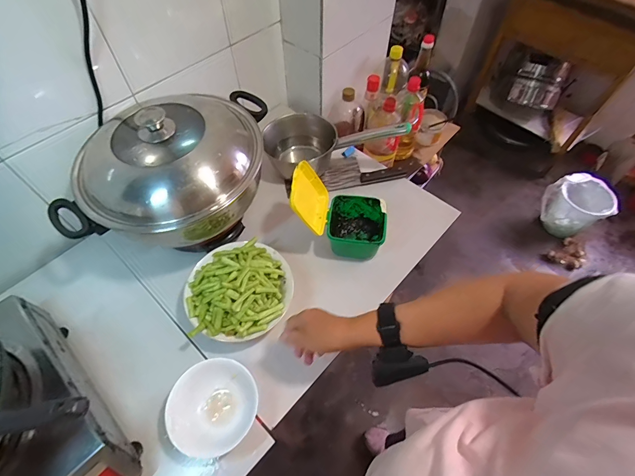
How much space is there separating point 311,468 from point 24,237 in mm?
1032

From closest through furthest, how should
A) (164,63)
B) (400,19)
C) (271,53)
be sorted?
1. (164,63)
2. (271,53)
3. (400,19)

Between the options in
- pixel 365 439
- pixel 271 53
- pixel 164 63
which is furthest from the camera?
pixel 365 439

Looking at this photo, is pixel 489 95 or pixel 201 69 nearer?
pixel 201 69

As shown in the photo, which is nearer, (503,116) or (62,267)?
(62,267)

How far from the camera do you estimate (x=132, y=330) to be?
644mm

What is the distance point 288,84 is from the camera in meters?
0.959

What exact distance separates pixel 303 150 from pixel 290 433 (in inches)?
36.08

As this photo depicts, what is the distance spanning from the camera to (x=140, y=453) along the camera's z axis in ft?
1.750

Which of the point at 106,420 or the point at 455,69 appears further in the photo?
the point at 455,69

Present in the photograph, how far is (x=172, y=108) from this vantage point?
2.013 feet

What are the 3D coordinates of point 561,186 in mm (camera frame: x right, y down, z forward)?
(1002, -213, 1409)

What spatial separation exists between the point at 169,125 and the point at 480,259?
137.3 cm

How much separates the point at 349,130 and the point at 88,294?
718mm

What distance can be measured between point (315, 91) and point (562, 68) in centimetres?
119.0

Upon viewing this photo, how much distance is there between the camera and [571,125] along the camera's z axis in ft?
4.882

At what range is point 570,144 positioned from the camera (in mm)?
1517

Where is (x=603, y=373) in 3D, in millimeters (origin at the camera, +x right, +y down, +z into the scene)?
(157, 75, 188)

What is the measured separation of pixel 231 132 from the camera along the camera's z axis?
613mm

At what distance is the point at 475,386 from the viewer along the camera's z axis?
1186 millimetres

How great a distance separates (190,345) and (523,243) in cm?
140.5

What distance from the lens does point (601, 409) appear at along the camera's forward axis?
0.581 ft

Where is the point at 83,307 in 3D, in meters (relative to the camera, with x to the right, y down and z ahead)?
(-0.453, 0.136, 0.664)
